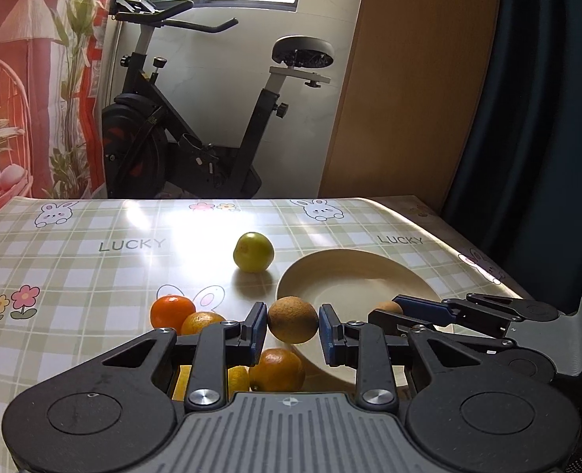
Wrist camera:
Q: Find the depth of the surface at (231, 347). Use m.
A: 0.097
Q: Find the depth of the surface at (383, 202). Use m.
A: 0.597
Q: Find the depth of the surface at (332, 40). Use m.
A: 1.013
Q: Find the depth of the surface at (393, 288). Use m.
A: 0.348
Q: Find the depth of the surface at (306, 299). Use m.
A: 0.309
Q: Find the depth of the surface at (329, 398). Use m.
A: 0.060
